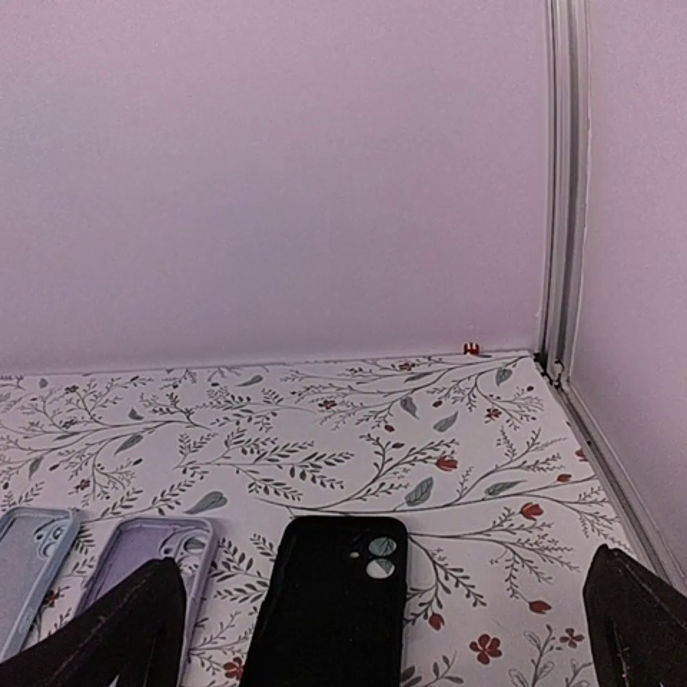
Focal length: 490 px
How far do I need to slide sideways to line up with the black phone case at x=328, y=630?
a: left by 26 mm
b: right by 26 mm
a

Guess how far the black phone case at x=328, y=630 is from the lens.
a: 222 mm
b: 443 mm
a

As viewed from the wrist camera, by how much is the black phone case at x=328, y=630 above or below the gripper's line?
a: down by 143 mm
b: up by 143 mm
a

